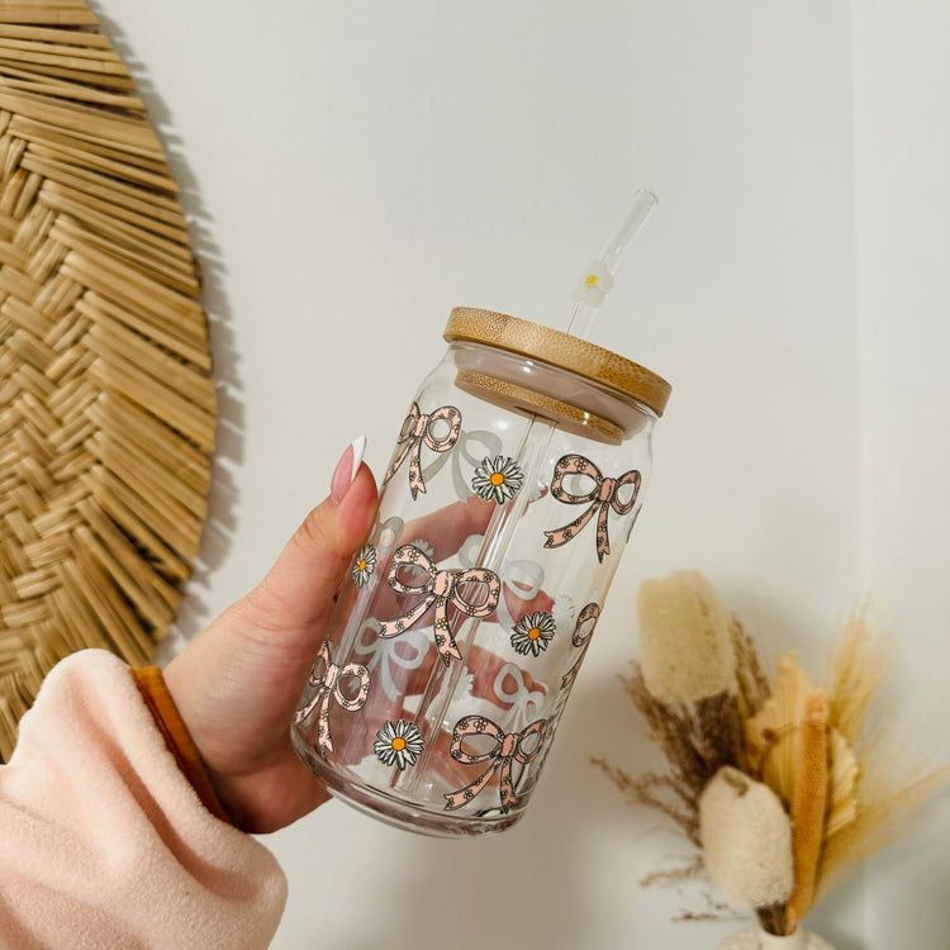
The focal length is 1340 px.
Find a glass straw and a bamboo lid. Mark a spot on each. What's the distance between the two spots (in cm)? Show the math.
Glass straw: at (532, 466), depth ≈ 39.8 cm
Bamboo lid: at (559, 352), depth ≈ 37.3 cm
Offset in the image plane ≈ 3.2 cm
Depth offset = 39.8 - 37.3 = 2.5 cm
Distance = √(offset in the image plane² + depth offset²) = √(3.2² + 2.5²) = 4.1 cm
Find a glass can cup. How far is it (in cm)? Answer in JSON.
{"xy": [481, 578], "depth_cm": 39.0}
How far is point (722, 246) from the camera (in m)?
0.57
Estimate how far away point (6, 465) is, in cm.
49.1
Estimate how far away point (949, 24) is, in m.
0.52
